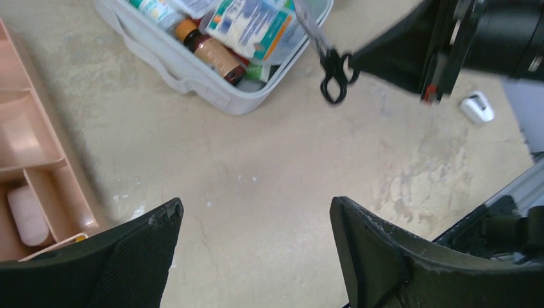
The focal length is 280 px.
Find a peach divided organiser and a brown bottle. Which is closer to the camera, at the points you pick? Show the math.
Peach divided organiser: pixel (48, 200), depth ≈ 27.0 cm
Brown bottle: pixel (203, 45), depth ≈ 34.2 cm
Depths: 27.0 < 34.2
Closer: peach divided organiser
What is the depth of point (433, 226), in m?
0.50
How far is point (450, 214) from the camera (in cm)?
51.3
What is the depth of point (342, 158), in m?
0.45
